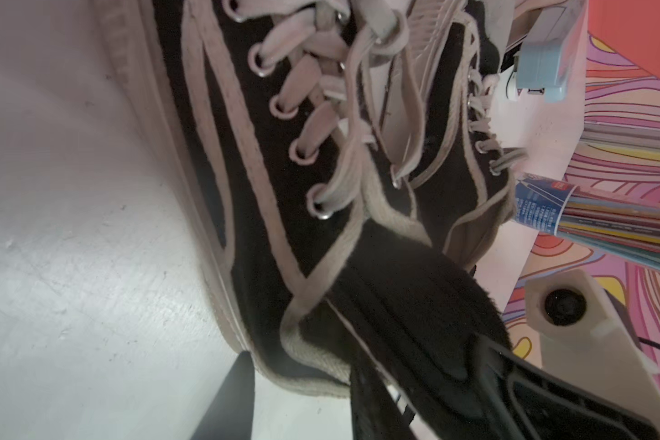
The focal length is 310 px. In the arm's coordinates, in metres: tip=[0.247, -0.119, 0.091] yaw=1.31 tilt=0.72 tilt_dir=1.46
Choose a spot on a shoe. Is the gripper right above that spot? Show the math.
Shoe: pixel (460, 16)
Going straight down, the gripper lands at: (266, 335)
Gap right in the image ≈ 0.153 m
Gap up in the image ≈ 0.108 m
Image right, in the arm's axes = (cos(yaw), sin(yaw)) = (cos(1.31), sin(1.31)) = (0.258, 0.966)
Image up, in the arm's axes = (-sin(yaw), cos(yaw)) = (-0.966, 0.258)
Move = gap right * image right + gap up * image up = 0.153 * (0.258, 0.966) + 0.108 * (-0.966, 0.258) = (-0.065, 0.176) m
Goal = tip + move = (0.247, -0.119) + (-0.065, 0.176) = (0.182, 0.057) m
Distance to move = sqrt((-0.065)^2 + 0.176^2) = 0.188 m
Lined up (within 0.02 m)? 0.188 >= 0.02, so no
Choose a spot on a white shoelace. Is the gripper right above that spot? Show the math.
White shoelace: pixel (305, 38)
Going straight down, the gripper lands at: (266, 335)
Gap right in the image ≈ 0.024 m
Gap up in the image ≈ 0.089 m
Image right, in the arm's axes = (cos(yaw), sin(yaw)) = (cos(1.31), sin(1.31)) = (0.258, 0.966)
Image up, in the arm's axes = (-sin(yaw), cos(yaw)) = (-0.966, 0.258)
Move = gap right * image right + gap up * image up = 0.024 * (0.258, 0.966) + 0.089 * (-0.966, 0.258) = (-0.080, 0.046) m
Goal = tip + move = (0.247, -0.119) + (-0.080, 0.046) = (0.167, -0.073) m
Distance to move = sqrt((-0.080)^2 + 0.046^2) = 0.092 m
Lined up (within 0.02 m)? 0.092 >= 0.02, so no
